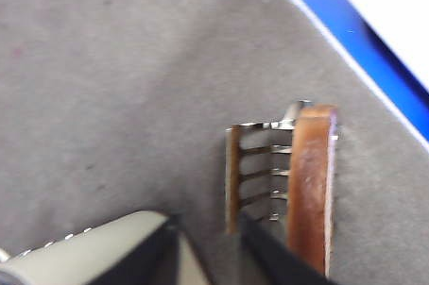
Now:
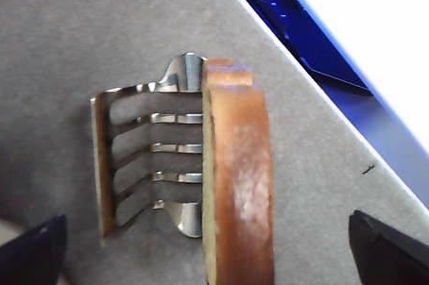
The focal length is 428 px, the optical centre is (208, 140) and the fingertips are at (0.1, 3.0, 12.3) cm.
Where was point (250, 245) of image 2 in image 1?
[308, 214]
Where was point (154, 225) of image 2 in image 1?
[270, 233]
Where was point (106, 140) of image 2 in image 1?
[236, 159]
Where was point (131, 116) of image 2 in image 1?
[257, 145]
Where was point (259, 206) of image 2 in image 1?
[316, 190]
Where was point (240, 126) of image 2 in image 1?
[309, 141]
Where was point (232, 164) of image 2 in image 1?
[301, 164]
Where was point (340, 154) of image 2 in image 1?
out of view
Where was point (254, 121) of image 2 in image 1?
[319, 138]
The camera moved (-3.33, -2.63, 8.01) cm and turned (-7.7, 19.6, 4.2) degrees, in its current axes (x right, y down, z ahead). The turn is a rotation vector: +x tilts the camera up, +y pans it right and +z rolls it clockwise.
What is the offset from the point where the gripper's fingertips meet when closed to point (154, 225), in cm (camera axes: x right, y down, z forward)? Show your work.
Same point in image 1: (270, 233)
Lens distortion: small
With the camera's turn undone = (270, 233) rotated by (7.7, -19.6, -4.2) degrees = (127, 175)
Disparity in y = 175 - 225 = -50 px
Pixels from centre = 175 - 140 = 35 px
Depth = (focal length × move down - pixels from centre × move ahead) / disparity = (428 × (-2.63) - 35 × 8.01) / (-50) = (-1125.64 - 280.35) / (-50) = -1405.99 / (-50) = 28.1 cm
Right of the camera = (x - centre x) × depth / focal length = (154 - 208) × 28.1 / 428 = -3.5 cm
Down from the camera = (y - centre y) × depth / focal length = (225 - 140) × 28.1 / 428 = 5.6 cm
From the fingertips = (right, down, depth) - fingertips = (-3.5, 5.6, 28.1) - (0.1, 3.0, 12.3) = (-3.6, 2.6, 15.8) cm
Between the fingers? no
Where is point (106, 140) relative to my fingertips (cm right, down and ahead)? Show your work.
Same point in image 1: (236, 159)
Lens distortion: small
With the camera's turn undone = (236, 159) rotated by (7.7, -19.6, -4.2) degrees = (85, 104)
Disparity in y = 104 - 140 = -36 px
Pixels from centre = 104 - 140 = -36 px
Depth = (focal length × move down - pixels from centre × move ahead) / disparity = (428 × (-2.63) - (-36) × 8.01) / (-36) = (-1125.64 - (-288.36)) / (-36) = -837.28 / (-36) = 23.3 cm
Right of the camera = (x - centre x) × depth / focal length = (106 - 208) × 23.3 / 428 = -5.6 cm
Down from the camera = (y - centre y) × depth / focal length = (140 - 140) × 23.3 / 428 = 0.0 cm
From the fingertips = (right, down, depth) - fingertips = (-5.6, 0.0, 23.3) - (0.1, 3.0, 12.3) = (-5.7, -3.0, 11.0) cm
Between the fingers? no
